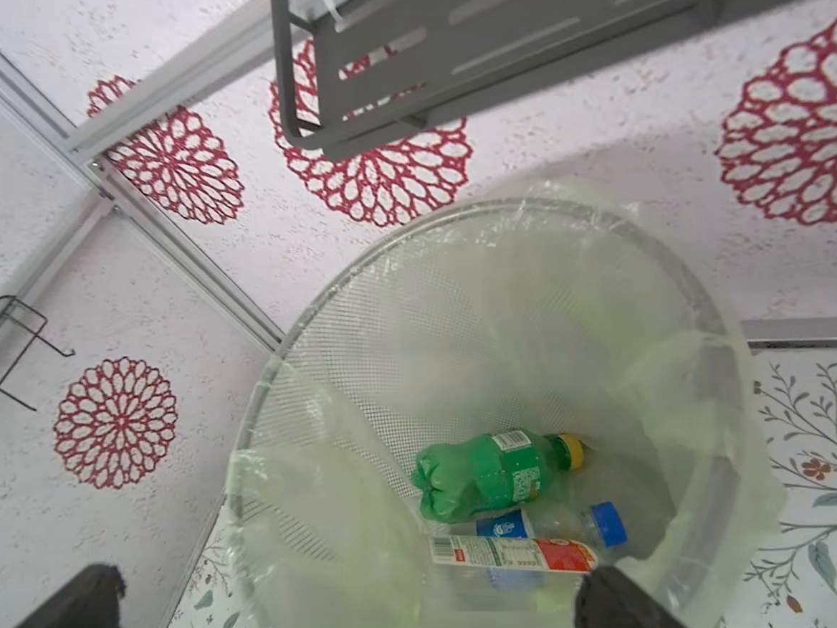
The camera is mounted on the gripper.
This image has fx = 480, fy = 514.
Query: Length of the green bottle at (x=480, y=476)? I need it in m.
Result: 0.159
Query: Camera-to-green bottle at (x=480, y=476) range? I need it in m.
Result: 0.430
